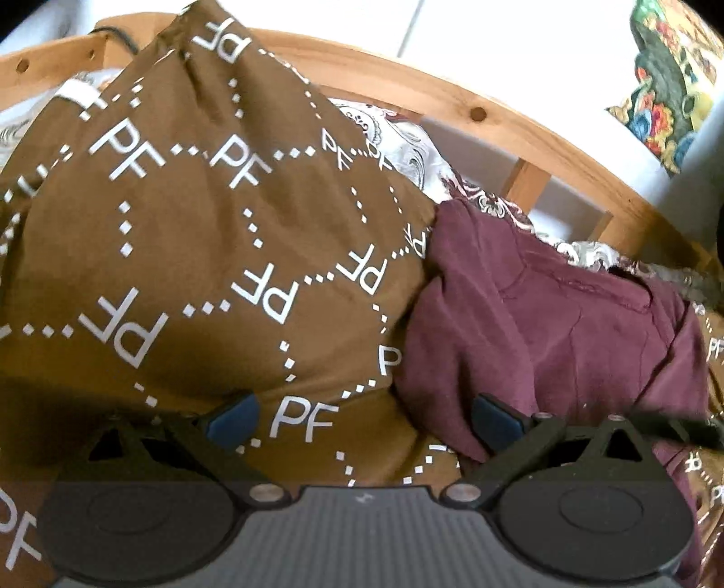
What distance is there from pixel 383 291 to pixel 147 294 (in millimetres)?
140

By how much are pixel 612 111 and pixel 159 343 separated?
1.992 ft

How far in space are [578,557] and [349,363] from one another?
0.157 m

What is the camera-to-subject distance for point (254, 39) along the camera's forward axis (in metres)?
0.131

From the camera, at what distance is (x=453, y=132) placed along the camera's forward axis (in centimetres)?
34.7

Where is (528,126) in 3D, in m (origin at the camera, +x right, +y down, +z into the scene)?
(0.196, -0.227, 0.325)

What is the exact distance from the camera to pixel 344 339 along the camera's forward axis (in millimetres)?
185

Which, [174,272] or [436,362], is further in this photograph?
[436,362]

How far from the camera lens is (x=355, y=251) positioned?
201 millimetres

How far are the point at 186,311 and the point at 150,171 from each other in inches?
2.58

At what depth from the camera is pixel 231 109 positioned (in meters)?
0.144

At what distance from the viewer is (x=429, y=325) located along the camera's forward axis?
20.4 centimetres

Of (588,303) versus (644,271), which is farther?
(644,271)

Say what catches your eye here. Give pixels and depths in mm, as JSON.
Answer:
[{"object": "maroon garment", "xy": [561, 344], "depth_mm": 253}, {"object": "wooden bed rail", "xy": [520, 122], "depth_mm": 322}, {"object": "brown printed bedcover", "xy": [190, 253], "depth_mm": 131}]

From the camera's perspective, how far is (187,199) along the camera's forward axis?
13.0cm

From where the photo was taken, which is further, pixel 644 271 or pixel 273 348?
pixel 644 271

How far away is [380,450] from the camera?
0.553 ft

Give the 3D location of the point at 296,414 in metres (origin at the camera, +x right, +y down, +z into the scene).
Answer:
(-0.034, 0.049, 0.157)
